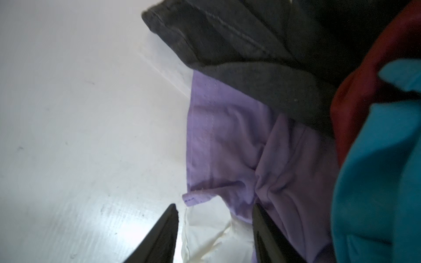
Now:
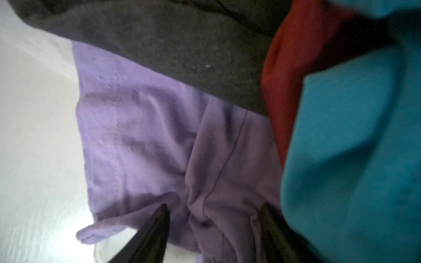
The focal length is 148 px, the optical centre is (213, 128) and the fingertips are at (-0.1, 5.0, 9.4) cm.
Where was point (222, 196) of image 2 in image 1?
[281, 188]
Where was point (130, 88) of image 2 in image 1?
[222, 104]
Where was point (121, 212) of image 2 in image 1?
[207, 187]
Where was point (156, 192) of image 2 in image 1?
[232, 178]
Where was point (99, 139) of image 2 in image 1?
[199, 136]
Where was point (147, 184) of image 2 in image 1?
[226, 171]
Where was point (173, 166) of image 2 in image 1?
[246, 161]
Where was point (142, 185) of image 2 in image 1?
[223, 171]
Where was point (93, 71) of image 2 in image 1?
[201, 92]
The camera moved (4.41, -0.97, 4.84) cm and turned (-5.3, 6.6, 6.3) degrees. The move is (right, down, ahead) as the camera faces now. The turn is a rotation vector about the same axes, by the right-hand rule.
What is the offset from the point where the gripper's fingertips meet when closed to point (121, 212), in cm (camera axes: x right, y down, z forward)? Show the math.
In image 1: (207, 187)
Lens distortion: small
Corrected for the turn = (207, 187) rotated by (5.3, -6.6, -6.3) degrees = (196, 173)
Shift in x = 196 - 121 = 75 px
Pixels from centre = 196 - 213 = -17 px
Depth = (focal length * move right - pixels from centre * move ahead) / shift = (148 * 4.41 - (-17) * 4.84) / 75 = (652.68 - (-82.28)) / 75 = 734.96 / 75 = 9.8 cm
Right of the camera ~ -6.1 cm
Down from the camera ~ 5.3 cm
Offset = (right, down, depth) - fingertips = (-6.1, 5.3, 9.8) - (-0.1, 5.0, 9.4) = (-6.0, 0.3, 0.4) cm
Between the fingers? no
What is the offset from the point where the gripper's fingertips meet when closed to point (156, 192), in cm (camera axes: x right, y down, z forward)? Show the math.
In image 1: (232, 178)
Lens distortion: small
Corrected for the turn = (232, 178) rotated by (5.3, -6.6, -6.3) degrees = (219, 161)
Shift in x = 219 - 156 = 63 px
Pixels from centre = 219 - 213 = 6 px
Depth = (focal length * move right - pixels from centre * move ahead) / shift = (148 * 4.41 - 6 * 4.84) / 63 = (652.68 - 29.04) / 63 = 623.64 / 63 = 9.9 cm
Right of the camera ~ -3.8 cm
Down from the camera ~ 4.1 cm
Offset = (right, down, depth) - fingertips = (-3.8, 4.1, 9.9) - (-0.1, 5.0, 9.4) = (-3.7, -0.9, 0.5) cm
Between the fingers? maybe
